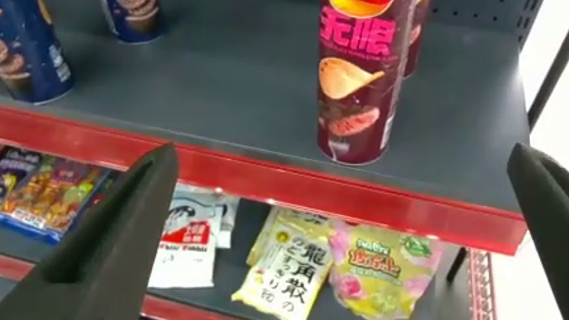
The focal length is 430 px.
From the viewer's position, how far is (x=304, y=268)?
0.747m

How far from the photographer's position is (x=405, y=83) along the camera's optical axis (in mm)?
458

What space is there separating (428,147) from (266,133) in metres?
0.149

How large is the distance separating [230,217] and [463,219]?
1.758 ft

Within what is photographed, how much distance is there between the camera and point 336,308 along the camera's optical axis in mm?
716

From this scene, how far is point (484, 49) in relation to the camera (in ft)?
1.660

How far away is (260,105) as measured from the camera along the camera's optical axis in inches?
17.44

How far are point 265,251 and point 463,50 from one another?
46.3 cm

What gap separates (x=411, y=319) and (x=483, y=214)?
41.6 cm

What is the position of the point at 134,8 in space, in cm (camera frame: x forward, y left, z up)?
(50.2, 16.8, 16.9)

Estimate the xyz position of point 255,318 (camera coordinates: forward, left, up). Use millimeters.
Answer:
(712, 49, -264)

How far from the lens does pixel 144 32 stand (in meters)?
0.526

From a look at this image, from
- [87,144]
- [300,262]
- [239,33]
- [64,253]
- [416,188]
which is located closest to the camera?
[64,253]

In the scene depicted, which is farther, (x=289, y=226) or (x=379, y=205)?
(x=289, y=226)

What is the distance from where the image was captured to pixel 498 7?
1.724 ft

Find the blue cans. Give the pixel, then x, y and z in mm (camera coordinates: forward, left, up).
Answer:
(3,16), at (388, 240, 122)

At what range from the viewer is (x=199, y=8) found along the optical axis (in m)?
0.595

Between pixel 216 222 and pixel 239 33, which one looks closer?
pixel 239 33

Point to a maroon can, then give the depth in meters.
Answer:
(358, 43), 0.292 meters
